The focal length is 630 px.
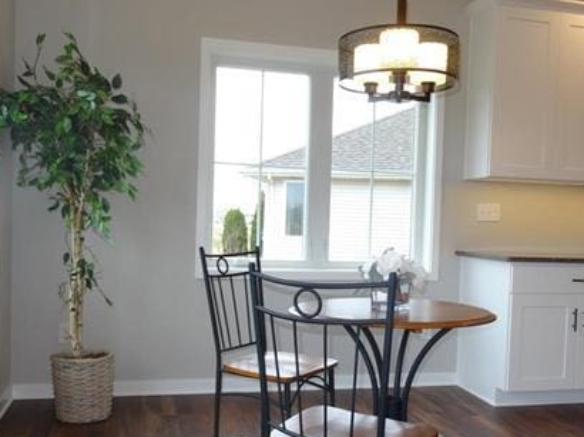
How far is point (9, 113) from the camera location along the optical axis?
113 inches

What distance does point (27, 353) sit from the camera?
351 centimetres

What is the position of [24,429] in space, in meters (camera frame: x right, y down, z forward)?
(-1.28, 1.01, 3.01)

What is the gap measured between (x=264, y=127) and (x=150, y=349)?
149 centimetres

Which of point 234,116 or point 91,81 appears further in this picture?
point 234,116

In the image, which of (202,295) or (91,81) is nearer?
(91,81)

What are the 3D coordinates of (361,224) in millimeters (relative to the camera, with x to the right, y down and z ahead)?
(442, 38, 4020)

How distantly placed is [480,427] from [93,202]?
2265 millimetres

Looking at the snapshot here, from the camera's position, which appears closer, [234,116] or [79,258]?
[79,258]

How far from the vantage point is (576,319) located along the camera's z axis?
360 cm

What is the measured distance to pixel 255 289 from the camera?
1766 mm

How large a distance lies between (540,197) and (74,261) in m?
2.95

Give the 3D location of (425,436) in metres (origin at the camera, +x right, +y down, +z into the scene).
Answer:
(0.39, 0.64, 1.82)

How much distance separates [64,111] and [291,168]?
4.74 feet

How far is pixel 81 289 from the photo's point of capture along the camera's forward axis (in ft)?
10.4

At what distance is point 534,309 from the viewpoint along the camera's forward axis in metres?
3.55

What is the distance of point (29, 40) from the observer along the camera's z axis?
348cm

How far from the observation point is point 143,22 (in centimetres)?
363

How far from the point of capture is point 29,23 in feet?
11.4

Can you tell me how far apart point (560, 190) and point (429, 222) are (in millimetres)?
963

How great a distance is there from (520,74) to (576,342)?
1.62 meters
